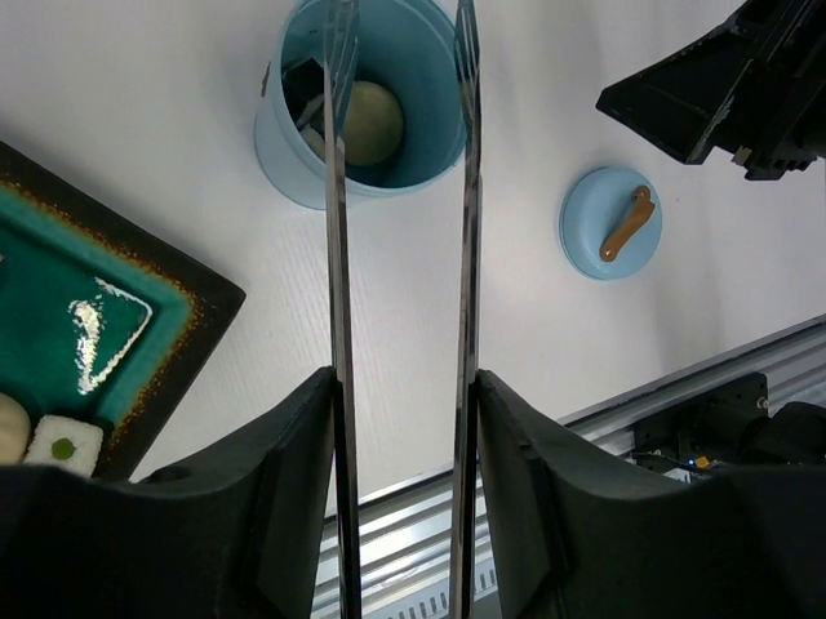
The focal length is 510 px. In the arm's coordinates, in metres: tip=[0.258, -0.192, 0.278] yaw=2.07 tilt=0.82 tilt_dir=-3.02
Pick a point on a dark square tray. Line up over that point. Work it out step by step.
Dark square tray: at (168, 310)
Spot straight below the gripper: (287, 301)
Offset right in the image ≈ -0.084 m
Offset up in the image ≈ -0.003 m
Image right, in the arm's axes = (cos(yaw), sin(yaw)) = (cos(2.07), sin(2.07)) = (-0.479, 0.878)
Image up, in the arm's axes = (-sin(yaw), cos(yaw)) = (-0.878, -0.479)
Move = offset right × image right + offset up × image up = -0.084 × (-0.479, 0.878) + (-0.003) × (-0.878, -0.479) = (0.043, -0.072) m
Goal = tip + move = (0.258, -0.192) + (0.043, -0.072) = (0.301, -0.264) m
Distance to move = √(0.043² + (-0.072)²) = 0.084 m
Lined up already (within 0.02 m)? 0.084 ≥ 0.02, so no
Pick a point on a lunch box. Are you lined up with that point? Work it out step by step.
Lunch box: at (362, 110)
Spot straight below the gripper: (287, 301)
Offset right in the image ≈ 0.044 m
Offset up in the image ≈ 0.134 m
Image right, in the arm's axes = (cos(yaw), sin(yaw)) = (cos(2.07), sin(2.07)) = (-0.479, 0.878)
Image up, in the arm's axes = (-sin(yaw), cos(yaw)) = (-0.878, -0.479)
Move = offset right × image right + offset up × image up = 0.044 × (-0.479, 0.878) + 0.134 × (-0.878, -0.479) = (-0.139, -0.026) m
Goal = tip + move = (0.258, -0.192) + (-0.139, -0.026) = (0.119, -0.218) m
Distance to move = √((-0.139)² + (-0.026)²) = 0.141 m
Lined up (within 0.02 m)? 0.141 ≥ 0.02, so no
